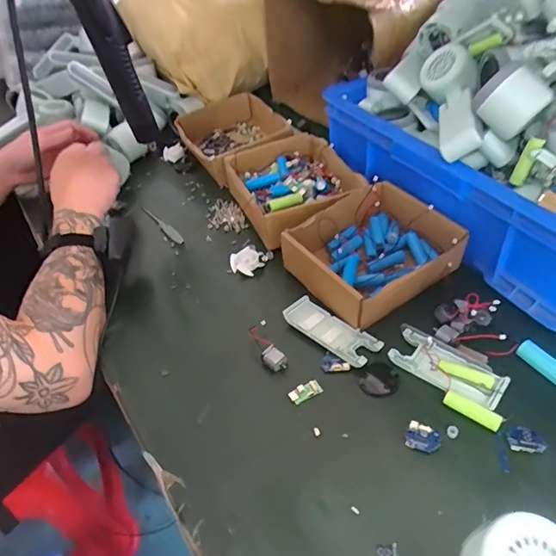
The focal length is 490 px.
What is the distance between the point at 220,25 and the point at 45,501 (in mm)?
838

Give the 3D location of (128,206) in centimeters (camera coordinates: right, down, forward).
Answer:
(-21.3, -10.2, 69.9)

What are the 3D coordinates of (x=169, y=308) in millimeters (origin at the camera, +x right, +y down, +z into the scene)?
(-124, 35, 563)

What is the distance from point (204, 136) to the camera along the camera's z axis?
0.813 metres

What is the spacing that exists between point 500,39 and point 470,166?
0.136 metres

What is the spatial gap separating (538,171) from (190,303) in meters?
0.388

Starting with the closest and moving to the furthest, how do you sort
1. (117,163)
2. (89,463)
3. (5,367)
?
(5,367) < (117,163) < (89,463)

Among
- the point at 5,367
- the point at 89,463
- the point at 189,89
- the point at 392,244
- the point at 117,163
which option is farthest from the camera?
the point at 89,463

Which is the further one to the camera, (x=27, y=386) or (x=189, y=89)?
(x=189, y=89)

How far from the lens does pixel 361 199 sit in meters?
0.611

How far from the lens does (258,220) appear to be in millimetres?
594

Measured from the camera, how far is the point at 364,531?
1.247 feet

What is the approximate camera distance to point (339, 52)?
36.20 inches

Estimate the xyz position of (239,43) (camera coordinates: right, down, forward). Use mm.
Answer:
(-63, -386, 808)

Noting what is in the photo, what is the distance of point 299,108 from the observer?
0.962 meters

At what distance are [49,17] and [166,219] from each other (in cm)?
45.3

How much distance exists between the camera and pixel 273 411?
459 millimetres

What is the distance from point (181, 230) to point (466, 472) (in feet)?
1.472

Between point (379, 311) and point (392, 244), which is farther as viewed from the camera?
point (392, 244)

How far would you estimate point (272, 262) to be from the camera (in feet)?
1.990

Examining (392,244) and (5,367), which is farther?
(392,244)

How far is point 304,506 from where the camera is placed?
1.304 ft

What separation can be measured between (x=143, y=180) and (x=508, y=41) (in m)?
0.527
